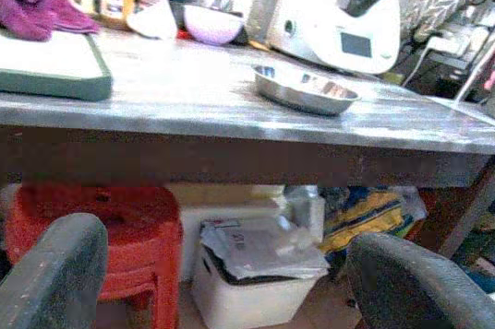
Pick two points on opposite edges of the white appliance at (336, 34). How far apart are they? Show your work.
Physical size: about 32.3 cm
Endpoints: (268, 34), (399, 34)
Size in pixels = 399 - 268 = 131 px
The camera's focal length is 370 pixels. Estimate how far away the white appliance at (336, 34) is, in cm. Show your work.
Depth = focal length * physical size / size in pixels = 370 * 32.3 / 131 = 91.2 cm
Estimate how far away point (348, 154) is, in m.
0.511
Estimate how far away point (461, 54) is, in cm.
99.6
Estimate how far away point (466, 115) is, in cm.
75.1
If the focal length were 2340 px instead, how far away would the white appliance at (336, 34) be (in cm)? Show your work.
Depth = focal length * physical size / size in pixels = 2340 * 32.3 / 131 = 577.0 cm
